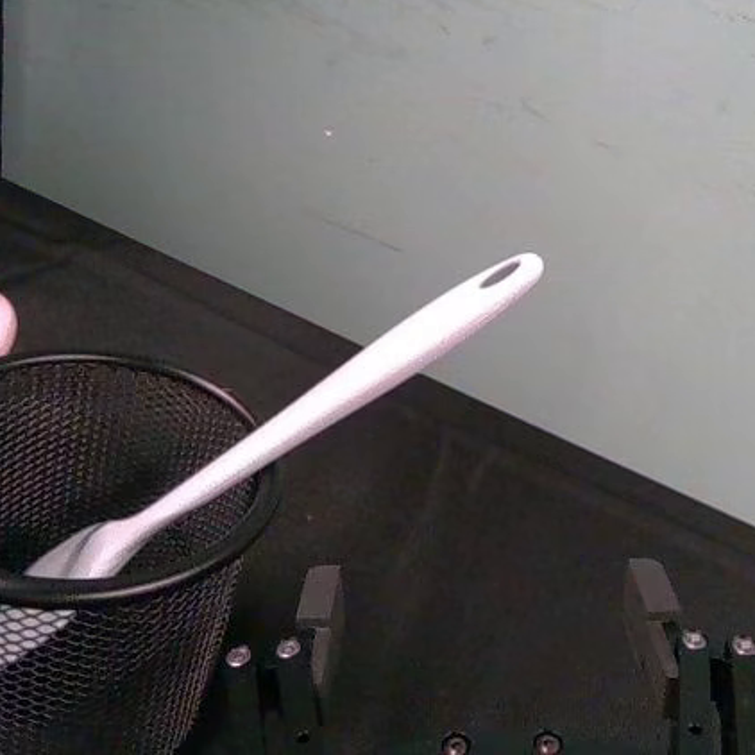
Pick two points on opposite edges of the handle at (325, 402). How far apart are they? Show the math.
Physical size: about 13.0 cm
Edges: (139, 527), (539, 260)
Apparent size = sqrt((539 - 139)^2 + (527 - 260)^2) = 481 px
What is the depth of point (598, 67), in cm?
63.4
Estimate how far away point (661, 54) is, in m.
0.615
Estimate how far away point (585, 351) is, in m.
0.734
